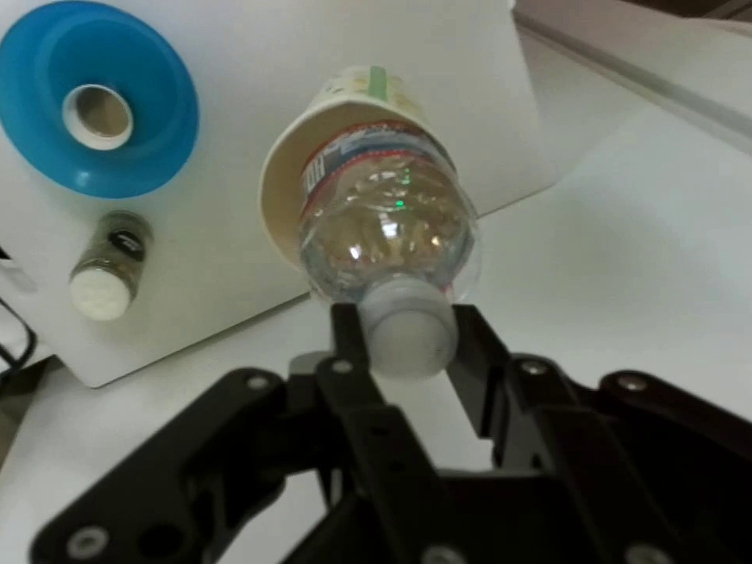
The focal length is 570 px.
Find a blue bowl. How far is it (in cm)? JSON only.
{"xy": [78, 44], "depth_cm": 36.2}
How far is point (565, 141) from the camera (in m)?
0.469
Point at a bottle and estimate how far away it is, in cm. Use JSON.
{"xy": [388, 224], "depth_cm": 18.6}
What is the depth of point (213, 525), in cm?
10.0
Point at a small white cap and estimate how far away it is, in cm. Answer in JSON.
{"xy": [99, 291], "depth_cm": 37.2}
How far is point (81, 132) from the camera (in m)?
0.390
